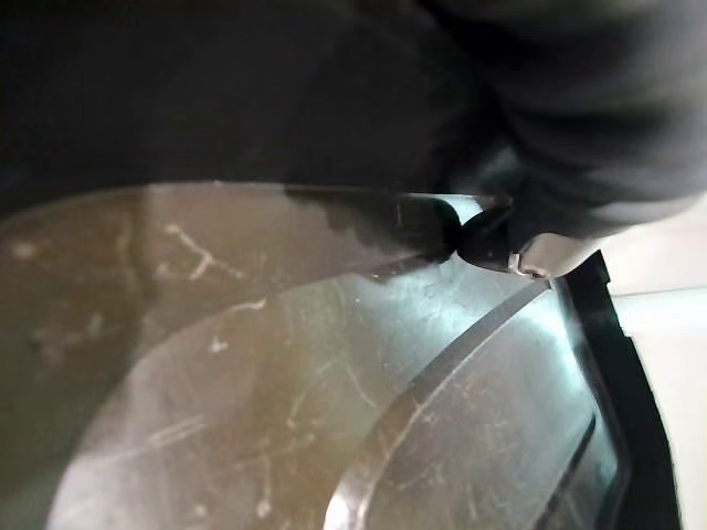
Pixel x=418, y=319: how much farther than pixel x=368, y=116 in cm? Roughly is fine.
2 centimetres.
If I'm looking through this camera, how far away is pixel x=381, y=497?
a. 3 centimetres
b. 17 centimetres
c. 5 centimetres
d. 9 centimetres
d
is pixel x=487, y=152 further away than 7 centimetres from cam
a. Yes
b. No
a
